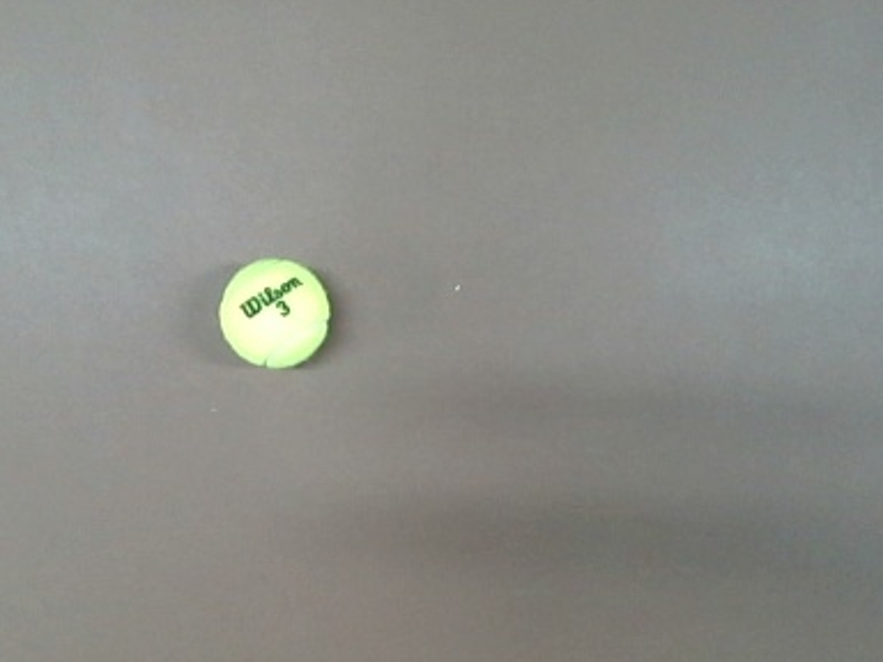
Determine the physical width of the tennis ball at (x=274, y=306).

6.6 cm

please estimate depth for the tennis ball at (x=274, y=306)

53.9 cm

